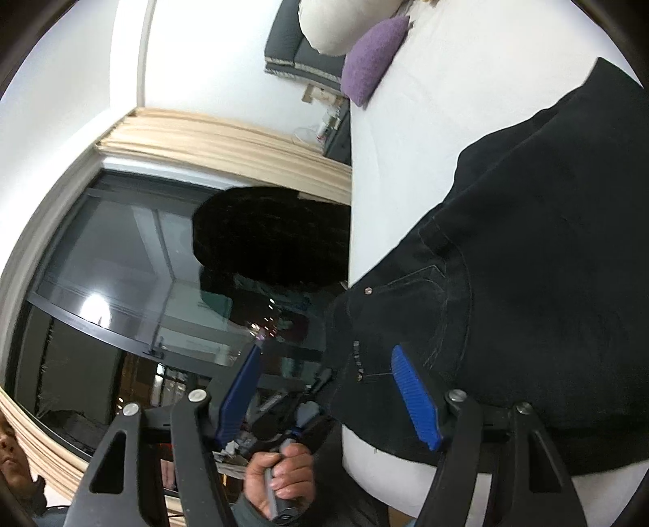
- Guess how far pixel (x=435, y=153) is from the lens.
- 28.6 cm
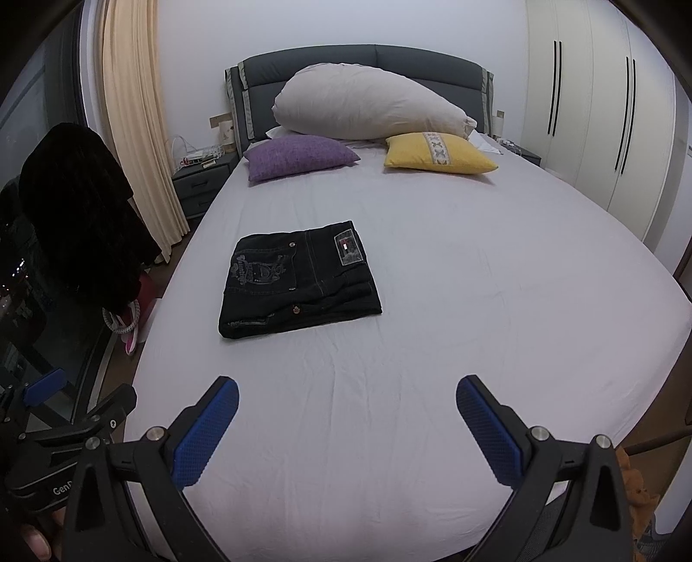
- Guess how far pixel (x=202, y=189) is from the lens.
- 158.2 cm
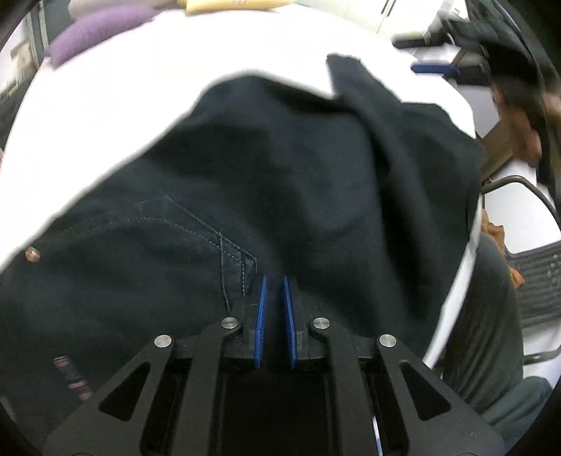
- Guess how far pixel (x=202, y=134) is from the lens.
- 14.9 cm
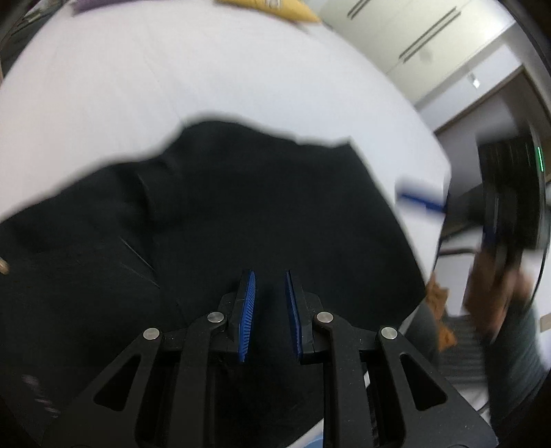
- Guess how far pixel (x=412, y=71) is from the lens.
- 175.8 cm
